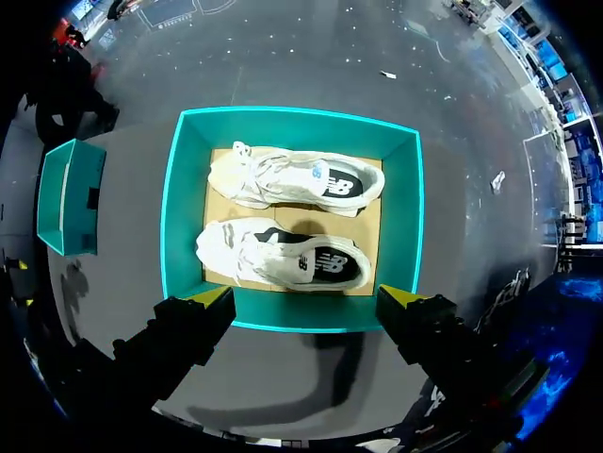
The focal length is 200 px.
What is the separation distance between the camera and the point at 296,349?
0.37 meters

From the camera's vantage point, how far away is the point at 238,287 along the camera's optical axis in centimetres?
36.2

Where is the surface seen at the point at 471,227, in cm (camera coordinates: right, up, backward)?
(46.5, -3.0, -41.9)

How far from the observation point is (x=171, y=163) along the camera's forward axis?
0.23 metres

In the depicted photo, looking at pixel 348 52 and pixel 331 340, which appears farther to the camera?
pixel 348 52

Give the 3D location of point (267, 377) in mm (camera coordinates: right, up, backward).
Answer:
(-93, -383, -360)

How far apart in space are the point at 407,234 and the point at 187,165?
1.204 ft

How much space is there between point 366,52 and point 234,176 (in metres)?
0.51

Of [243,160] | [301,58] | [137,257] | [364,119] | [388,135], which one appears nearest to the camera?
[364,119]

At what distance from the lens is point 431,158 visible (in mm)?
413

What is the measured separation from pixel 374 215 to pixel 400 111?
0.28m

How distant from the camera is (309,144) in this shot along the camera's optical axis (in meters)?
0.35

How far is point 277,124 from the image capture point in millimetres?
277

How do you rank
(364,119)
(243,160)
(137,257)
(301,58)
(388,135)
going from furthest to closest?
(301,58)
(137,257)
(243,160)
(388,135)
(364,119)

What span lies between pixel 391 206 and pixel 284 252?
0.694 ft

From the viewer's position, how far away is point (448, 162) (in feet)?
1.37

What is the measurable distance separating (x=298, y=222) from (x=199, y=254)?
19.1 centimetres

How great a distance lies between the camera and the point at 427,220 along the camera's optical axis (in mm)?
406

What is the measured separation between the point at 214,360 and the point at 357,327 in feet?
1.21

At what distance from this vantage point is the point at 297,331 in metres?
0.23

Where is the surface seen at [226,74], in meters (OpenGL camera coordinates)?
(-0.200, 0.361, -0.381)

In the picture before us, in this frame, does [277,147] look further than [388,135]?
Yes
